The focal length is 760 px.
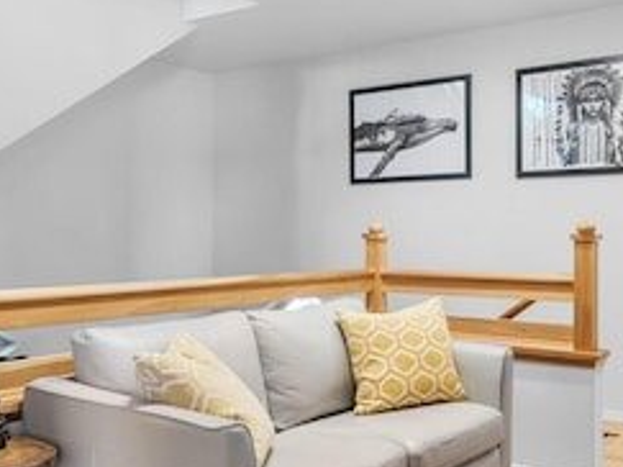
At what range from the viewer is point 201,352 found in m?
2.32

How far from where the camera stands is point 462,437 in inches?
102

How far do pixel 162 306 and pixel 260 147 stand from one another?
340 cm

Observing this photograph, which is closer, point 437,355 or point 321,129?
point 437,355

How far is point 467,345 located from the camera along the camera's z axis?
3.00 m

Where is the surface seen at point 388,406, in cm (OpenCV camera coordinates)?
(30, 65, 279)

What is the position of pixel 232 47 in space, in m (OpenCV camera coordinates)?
(-0.54, -1.32, 5.48)

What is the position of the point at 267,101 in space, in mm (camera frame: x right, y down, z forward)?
(-315, -1030, 5994)

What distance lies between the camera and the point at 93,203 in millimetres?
5408

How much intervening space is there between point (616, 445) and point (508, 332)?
38.6 inches

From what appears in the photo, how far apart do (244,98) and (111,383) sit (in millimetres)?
4122

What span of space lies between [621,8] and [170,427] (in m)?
3.62

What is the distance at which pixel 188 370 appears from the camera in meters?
2.12

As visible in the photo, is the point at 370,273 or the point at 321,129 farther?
the point at 321,129

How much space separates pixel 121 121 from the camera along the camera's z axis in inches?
221

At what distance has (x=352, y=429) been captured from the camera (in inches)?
101

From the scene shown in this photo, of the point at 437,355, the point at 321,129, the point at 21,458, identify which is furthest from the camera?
the point at 321,129

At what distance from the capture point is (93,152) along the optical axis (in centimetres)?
541

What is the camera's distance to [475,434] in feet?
8.73

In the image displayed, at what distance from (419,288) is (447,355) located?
0.79 metres

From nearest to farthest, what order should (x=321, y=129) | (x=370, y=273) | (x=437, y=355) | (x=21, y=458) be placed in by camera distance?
(x=21, y=458) < (x=437, y=355) < (x=370, y=273) < (x=321, y=129)

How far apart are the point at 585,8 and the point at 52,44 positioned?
9.86 feet

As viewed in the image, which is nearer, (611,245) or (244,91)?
(611,245)
